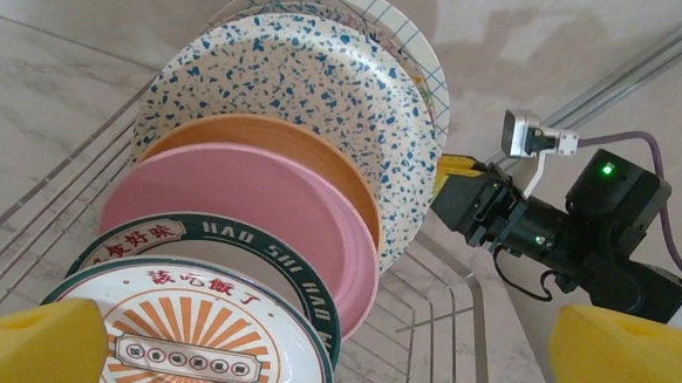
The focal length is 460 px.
If we only count the gripper's forward direction, how far is the green-rimmed plate at pixel (285, 258) from the fingertips? -> Looking down the gripper's axis, the fingertips are behind the green-rimmed plate at pixel (285, 258) by 5.9 inches.
Where in the image do you see an emblem plate, and how far from the camera (in inches)? -> (178, 368), 11.1 inches
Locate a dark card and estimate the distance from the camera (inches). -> I can't spot any dark card.
